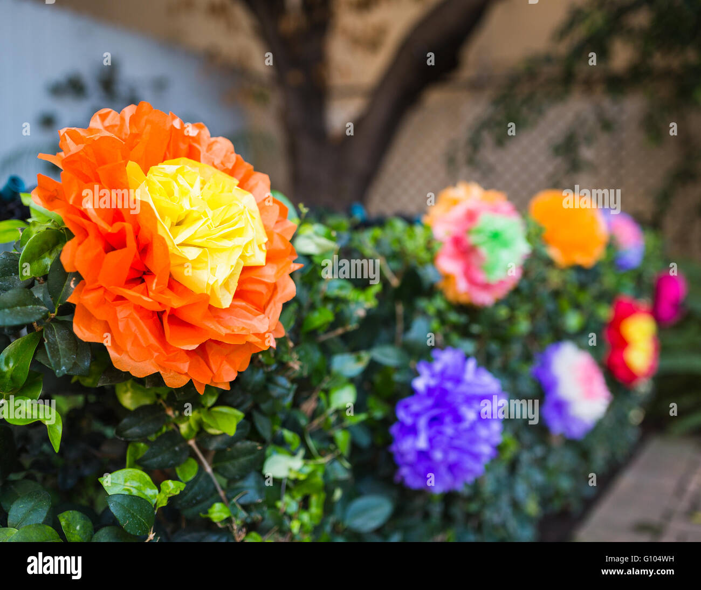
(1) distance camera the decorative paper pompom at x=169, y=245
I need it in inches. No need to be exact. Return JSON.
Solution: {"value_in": 28}
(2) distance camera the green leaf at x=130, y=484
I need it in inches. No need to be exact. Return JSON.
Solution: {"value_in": 31}
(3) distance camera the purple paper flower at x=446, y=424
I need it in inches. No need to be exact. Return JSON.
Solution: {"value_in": 44}
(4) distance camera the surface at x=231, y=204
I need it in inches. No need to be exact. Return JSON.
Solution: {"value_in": 30}
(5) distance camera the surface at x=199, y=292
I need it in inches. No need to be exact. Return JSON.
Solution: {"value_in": 28}
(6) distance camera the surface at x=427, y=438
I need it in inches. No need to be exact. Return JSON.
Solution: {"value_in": 44}
